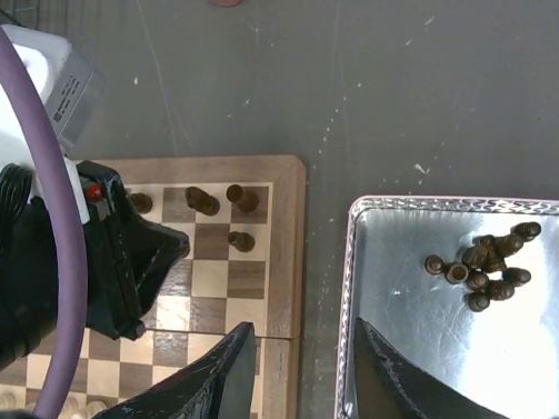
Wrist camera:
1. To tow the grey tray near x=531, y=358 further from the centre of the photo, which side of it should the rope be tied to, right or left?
right
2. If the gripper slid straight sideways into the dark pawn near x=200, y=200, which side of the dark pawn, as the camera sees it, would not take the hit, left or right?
left
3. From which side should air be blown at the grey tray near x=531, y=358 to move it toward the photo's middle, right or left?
right
